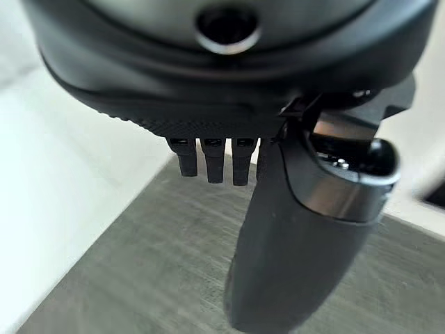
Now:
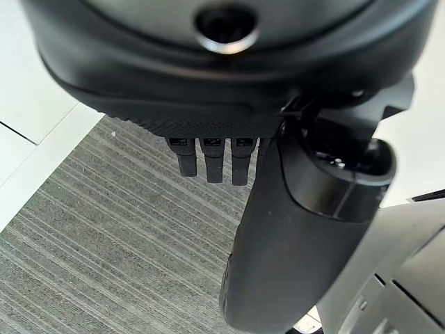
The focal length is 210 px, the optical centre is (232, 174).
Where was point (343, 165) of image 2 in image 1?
on the gripper
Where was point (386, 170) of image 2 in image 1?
on the gripper
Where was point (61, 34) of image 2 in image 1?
on the gripper
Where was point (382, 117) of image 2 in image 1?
on the gripper
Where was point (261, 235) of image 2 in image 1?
on the gripper
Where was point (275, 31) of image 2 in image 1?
on the gripper
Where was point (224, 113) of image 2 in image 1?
on the gripper
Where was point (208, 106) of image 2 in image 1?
on the gripper
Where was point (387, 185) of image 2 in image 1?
on the gripper
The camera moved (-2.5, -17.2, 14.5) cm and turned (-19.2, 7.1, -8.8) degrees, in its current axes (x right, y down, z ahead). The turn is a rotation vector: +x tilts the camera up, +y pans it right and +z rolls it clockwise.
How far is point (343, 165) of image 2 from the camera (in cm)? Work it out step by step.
Same point in image 1: it moves with the camera, so can't triangulate
Depth by eye ≈ 5.6 cm
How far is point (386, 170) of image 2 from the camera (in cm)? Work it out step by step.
Same point in image 1: it moves with the camera, so can't triangulate
Depth by eye ≈ 5.3 cm
